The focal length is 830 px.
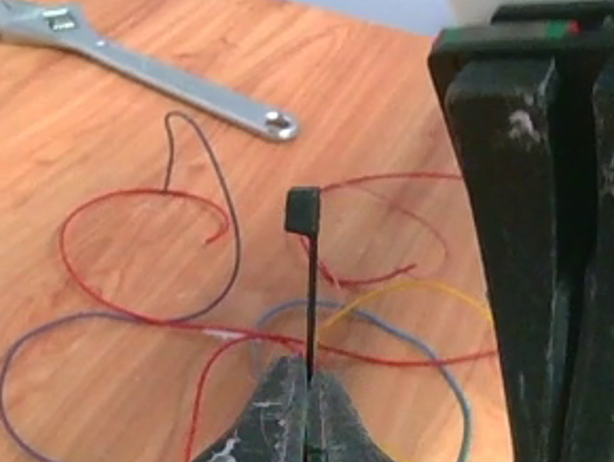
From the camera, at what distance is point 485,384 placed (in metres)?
0.36

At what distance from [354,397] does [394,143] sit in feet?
0.72

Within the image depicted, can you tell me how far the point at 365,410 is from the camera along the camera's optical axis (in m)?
0.34

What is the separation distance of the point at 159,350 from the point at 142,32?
12.56 inches

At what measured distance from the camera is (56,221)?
0.42 meters

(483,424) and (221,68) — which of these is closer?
(483,424)

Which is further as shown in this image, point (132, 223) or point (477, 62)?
point (132, 223)

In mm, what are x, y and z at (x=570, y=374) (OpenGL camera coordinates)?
(53, -29, -166)

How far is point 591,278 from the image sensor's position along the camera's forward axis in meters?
0.16

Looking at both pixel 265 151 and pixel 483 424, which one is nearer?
pixel 483 424

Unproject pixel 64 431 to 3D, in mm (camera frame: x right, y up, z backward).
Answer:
(-94, -77, -315)

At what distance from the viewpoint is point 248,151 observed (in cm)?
49.3

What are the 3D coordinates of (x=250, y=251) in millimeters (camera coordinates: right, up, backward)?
(-28, -11, -418)

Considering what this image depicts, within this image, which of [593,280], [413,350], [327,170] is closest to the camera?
[593,280]

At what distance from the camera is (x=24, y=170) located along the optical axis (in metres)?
0.45

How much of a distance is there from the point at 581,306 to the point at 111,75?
438mm

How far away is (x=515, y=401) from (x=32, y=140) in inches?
14.69

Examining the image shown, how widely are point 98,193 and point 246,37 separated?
226 mm

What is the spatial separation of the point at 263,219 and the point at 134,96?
14.5 centimetres

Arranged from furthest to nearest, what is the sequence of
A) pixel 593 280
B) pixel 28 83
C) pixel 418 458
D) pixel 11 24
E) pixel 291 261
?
pixel 11 24 → pixel 28 83 → pixel 291 261 → pixel 418 458 → pixel 593 280

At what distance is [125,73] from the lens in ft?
1.79

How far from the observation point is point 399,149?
51.6 centimetres

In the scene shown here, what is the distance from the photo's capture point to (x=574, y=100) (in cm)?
16.0
